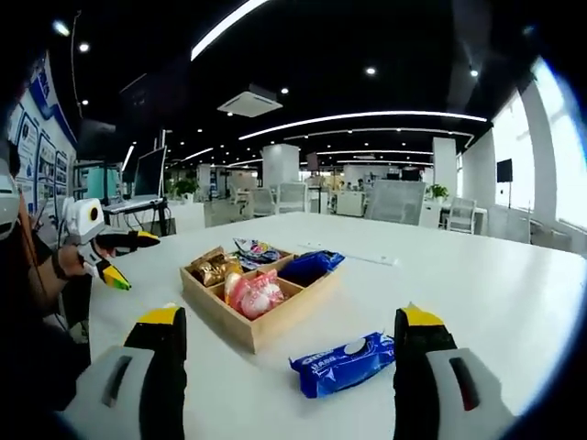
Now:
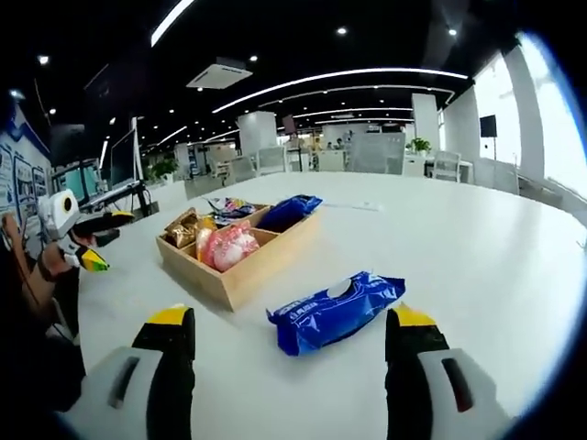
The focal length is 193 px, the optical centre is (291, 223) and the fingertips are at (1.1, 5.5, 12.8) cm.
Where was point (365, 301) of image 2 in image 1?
[375, 358]
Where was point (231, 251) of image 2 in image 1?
[259, 300]
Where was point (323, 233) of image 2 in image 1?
[342, 287]
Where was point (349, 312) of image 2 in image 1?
[361, 366]
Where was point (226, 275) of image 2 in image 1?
[254, 323]
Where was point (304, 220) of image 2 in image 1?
[327, 275]
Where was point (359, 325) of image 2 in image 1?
[369, 376]
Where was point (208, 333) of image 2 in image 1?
[230, 370]
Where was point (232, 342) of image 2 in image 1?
[253, 381]
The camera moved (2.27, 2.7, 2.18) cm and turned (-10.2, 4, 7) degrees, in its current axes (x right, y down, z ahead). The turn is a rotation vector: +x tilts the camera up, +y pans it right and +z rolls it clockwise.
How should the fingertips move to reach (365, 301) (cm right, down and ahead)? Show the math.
In image 1: (375, 358)
Lens distortion: too large to triangulate
Depth by eye ≈ 13.4 cm
Right of the camera ≈ 5.8 cm
Down from the camera ≈ 6.1 cm
Offset = (right, down, depth) - fingertips = (5.8, 6.1, 13.4) - (1.1, 5.5, 12.8) = (4.7, 0.6, 0.6) cm
Would closing now pinch that exact spot? maybe
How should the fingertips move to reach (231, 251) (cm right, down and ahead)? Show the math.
In image 1: (259, 300)
Lens distortion: too large to triangulate
Depth by eye ≈ 20.8 cm
Right of the camera ≈ -6.7 cm
Down from the camera ≈ 3.2 cm
Offset = (right, down, depth) - fingertips = (-6.7, 3.2, 20.8) - (1.1, 5.5, 12.8) = (-7.8, -2.3, 8.0) cm
Would closing now pinch that exact spot? no
